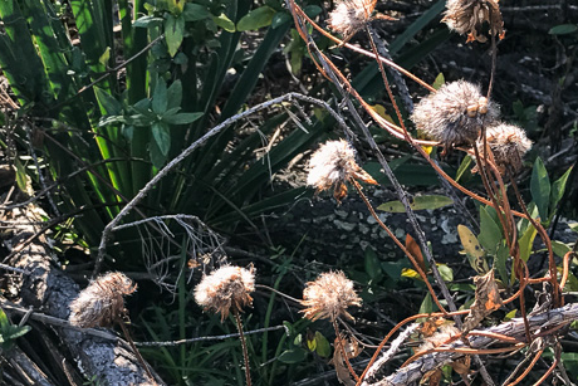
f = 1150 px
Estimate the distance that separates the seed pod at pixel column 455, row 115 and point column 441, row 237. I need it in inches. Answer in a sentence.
The vector from the seed pod at pixel column 455, row 115 to point column 441, row 237 has a length of 10 in.
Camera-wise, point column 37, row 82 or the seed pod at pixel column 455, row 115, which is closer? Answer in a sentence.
Between point column 37, row 82 and the seed pod at pixel column 455, row 115, the one closer to the camera is the seed pod at pixel column 455, row 115.
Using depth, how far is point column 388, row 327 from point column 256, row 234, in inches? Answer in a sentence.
In the real scene, point column 388, row 327 and point column 256, row 234 are separated by 4 in, point to point.
